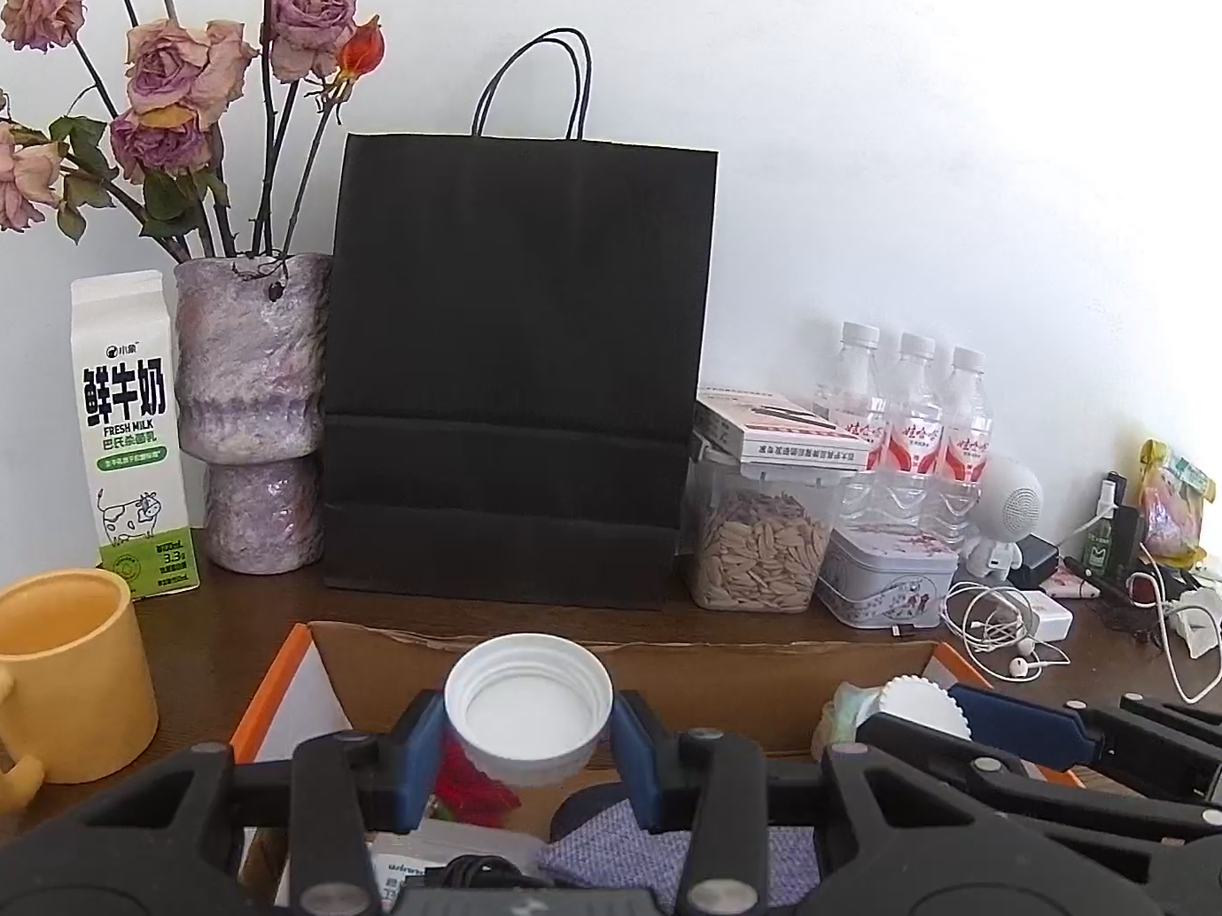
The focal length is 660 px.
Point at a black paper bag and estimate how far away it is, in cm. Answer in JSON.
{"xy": [521, 368], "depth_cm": 43.0}
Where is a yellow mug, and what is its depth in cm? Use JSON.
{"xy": [60, 674], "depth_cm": 23.6}
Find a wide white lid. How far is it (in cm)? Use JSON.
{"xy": [529, 714], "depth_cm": 15.3}
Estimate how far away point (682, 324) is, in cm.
41.0
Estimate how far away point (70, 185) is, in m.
0.317
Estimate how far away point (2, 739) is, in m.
0.226
